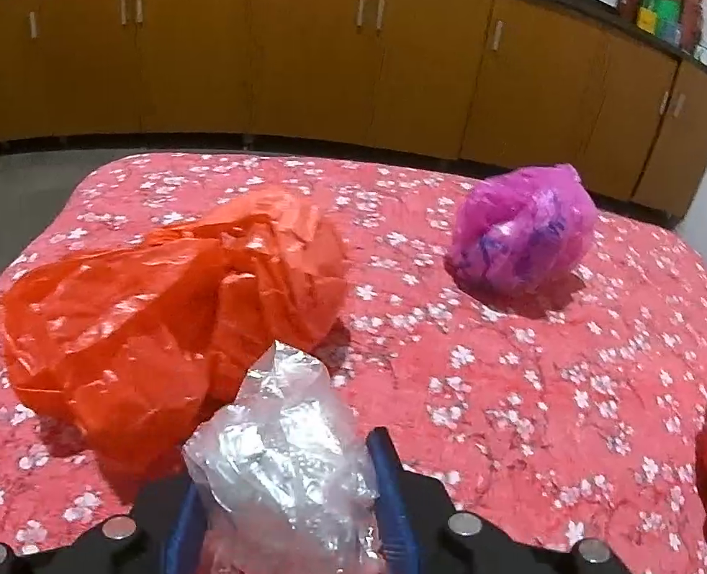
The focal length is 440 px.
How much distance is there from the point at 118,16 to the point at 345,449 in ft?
5.181

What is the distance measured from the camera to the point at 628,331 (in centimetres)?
22.6

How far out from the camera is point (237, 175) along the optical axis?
0.956ft

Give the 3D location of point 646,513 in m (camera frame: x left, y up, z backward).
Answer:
(-0.127, -0.088, -0.137)

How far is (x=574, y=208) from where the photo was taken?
20.1 centimetres

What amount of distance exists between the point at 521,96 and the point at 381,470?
1.558 metres

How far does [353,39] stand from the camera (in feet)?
4.101

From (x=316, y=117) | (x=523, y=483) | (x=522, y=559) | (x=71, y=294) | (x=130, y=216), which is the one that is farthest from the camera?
(x=316, y=117)

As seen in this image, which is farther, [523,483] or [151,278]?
[523,483]

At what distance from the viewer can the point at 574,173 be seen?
264 mm

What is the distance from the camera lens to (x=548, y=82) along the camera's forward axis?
51.81 inches

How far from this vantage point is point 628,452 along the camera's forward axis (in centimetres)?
16.0

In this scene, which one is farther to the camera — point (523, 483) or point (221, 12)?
point (221, 12)

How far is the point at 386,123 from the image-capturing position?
1.447 metres

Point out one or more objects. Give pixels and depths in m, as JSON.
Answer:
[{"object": "red tablecloth", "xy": [546, 408], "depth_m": 0.174}]

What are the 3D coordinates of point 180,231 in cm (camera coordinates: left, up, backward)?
(5.8, 2.0, -14.2)

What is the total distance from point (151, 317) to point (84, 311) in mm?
18

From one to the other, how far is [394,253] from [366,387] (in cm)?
9.5
